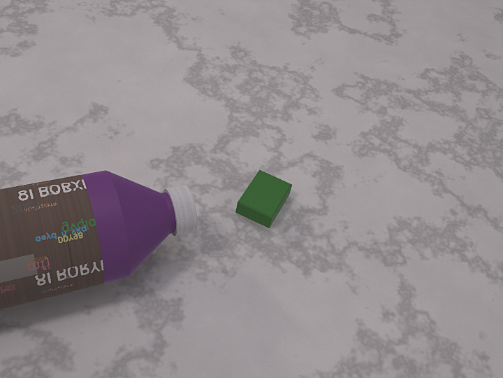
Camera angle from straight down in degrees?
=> roughly 42°
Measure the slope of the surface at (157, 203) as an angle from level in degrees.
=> roughly 36°
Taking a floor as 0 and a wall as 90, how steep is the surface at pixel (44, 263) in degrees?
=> roughly 59°
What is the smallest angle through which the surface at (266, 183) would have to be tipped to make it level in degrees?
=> roughly 0°
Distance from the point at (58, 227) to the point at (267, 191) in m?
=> roughly 0.156 metres
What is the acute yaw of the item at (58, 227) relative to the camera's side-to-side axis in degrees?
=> roughly 22°
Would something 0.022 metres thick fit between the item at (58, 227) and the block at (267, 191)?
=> yes
